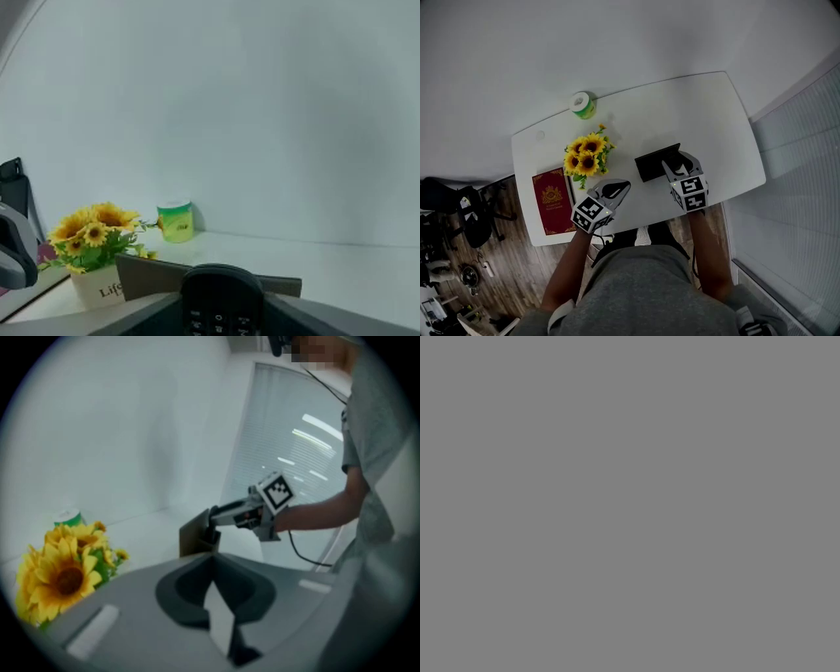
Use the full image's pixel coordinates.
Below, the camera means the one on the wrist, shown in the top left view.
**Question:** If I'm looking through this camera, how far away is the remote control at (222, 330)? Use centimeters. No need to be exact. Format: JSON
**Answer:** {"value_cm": 8}

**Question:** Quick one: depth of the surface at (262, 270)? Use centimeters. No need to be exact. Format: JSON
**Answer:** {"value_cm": 32}

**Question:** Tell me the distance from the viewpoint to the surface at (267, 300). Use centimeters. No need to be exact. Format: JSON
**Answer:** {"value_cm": 8}

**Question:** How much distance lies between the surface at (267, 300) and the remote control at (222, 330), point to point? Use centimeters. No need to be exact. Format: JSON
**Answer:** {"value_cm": 4}

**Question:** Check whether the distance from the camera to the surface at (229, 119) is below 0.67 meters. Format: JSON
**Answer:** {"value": true}

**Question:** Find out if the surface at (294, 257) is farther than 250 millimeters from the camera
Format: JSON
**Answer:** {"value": true}

